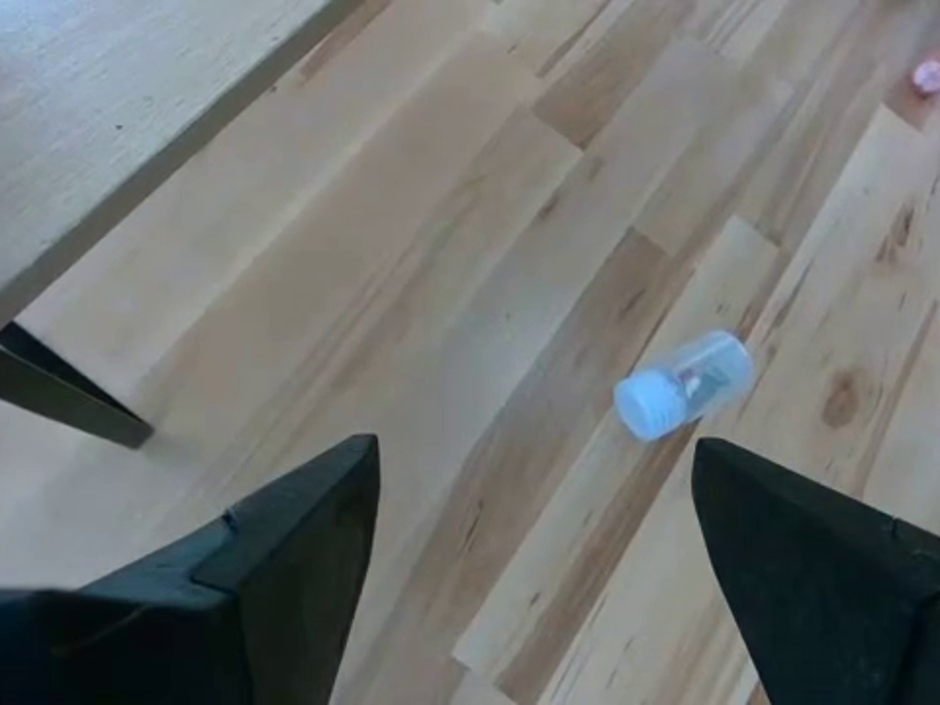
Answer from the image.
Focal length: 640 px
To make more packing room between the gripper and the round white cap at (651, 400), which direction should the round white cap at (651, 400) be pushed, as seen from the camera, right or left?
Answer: right
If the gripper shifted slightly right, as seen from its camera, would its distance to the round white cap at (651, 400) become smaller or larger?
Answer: smaller
